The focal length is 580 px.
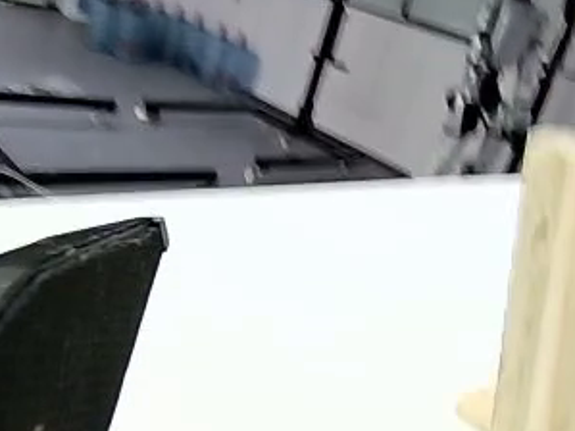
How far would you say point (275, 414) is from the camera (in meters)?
0.373

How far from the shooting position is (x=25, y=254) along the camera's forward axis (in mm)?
77

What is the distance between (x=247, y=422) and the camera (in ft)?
1.190

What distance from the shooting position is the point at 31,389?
0.235 feet

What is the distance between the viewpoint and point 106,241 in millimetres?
86
